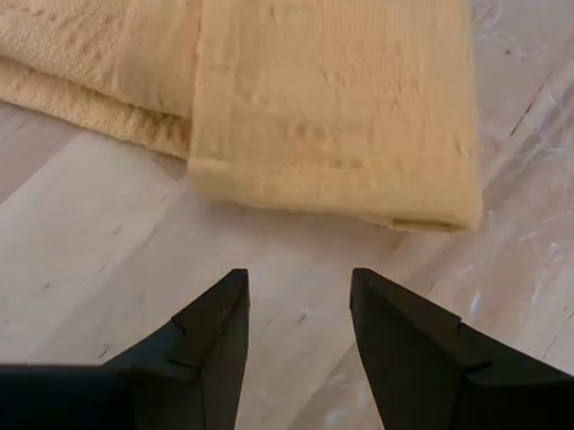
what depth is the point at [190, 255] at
0.148 meters.
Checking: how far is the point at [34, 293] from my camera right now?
0.137 meters.
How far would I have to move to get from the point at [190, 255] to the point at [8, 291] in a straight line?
0.066 meters.
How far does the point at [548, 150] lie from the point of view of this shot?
0.179 meters.
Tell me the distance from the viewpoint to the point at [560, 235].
0.169 meters.
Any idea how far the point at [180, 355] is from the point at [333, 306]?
0.097 meters.
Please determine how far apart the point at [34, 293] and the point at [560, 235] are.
0.202 meters.
